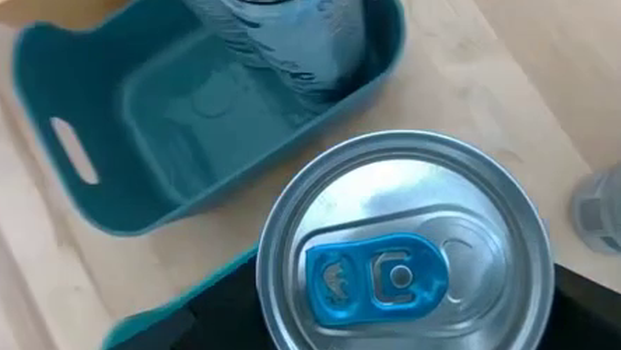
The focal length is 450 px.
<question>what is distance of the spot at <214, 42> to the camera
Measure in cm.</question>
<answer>about 33.2cm</answer>
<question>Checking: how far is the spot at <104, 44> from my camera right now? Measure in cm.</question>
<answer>about 30.8cm</answer>
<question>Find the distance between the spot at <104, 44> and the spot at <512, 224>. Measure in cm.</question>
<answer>about 30.0cm</answer>
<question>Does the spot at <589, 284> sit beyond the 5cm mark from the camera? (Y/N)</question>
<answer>Y</answer>
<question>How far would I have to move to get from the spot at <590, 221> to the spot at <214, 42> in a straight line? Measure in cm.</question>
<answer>about 27.2cm</answer>
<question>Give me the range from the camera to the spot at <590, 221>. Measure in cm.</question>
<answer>about 24.4cm</answer>
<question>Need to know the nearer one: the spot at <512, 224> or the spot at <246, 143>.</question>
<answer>the spot at <512, 224></answer>
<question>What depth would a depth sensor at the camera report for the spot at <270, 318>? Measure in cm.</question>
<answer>about 8.0cm</answer>
